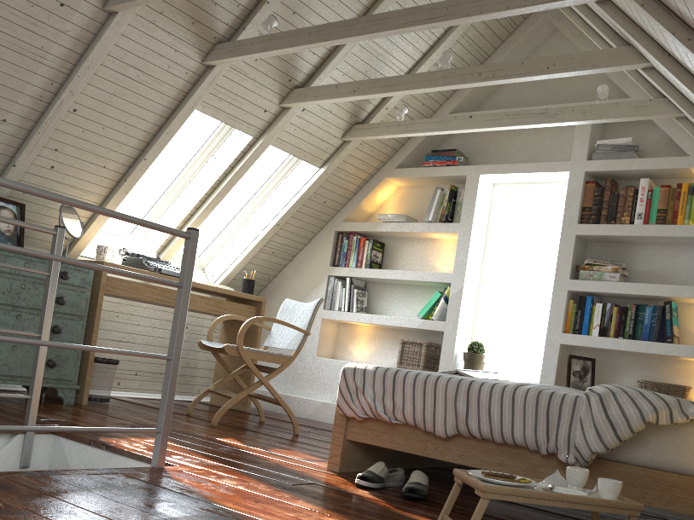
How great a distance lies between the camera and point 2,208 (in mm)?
3934

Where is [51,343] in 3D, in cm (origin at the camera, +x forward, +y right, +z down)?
(219, -86, 24)

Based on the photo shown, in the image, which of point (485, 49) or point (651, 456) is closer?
point (651, 456)

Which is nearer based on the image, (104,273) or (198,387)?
(104,273)

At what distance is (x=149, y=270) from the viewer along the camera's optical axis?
4.53 metres

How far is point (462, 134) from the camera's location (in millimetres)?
5333

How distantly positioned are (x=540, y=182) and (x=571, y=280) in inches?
30.5

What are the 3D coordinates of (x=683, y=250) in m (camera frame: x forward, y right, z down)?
(4.28, 1.92, -0.05)

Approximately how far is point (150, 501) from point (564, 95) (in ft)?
12.8

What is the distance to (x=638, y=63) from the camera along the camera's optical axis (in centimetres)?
327

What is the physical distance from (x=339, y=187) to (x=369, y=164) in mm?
258

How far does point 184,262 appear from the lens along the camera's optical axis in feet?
8.47

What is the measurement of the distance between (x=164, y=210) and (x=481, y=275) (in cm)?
213

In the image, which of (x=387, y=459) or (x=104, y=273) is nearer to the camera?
(x=387, y=459)

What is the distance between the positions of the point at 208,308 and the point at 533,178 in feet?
7.34

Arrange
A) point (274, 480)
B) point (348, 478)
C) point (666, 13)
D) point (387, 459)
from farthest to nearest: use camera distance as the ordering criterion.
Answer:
point (387, 459), point (348, 478), point (274, 480), point (666, 13)

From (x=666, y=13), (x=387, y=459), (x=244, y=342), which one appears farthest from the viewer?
(x=244, y=342)

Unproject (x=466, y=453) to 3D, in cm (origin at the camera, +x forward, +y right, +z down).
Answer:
(265, 43, 70)

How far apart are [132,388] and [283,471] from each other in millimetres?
2551

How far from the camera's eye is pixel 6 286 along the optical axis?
12.3 feet

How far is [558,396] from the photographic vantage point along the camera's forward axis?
7.99 feet

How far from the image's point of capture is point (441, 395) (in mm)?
2678

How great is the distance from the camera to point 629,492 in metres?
2.28
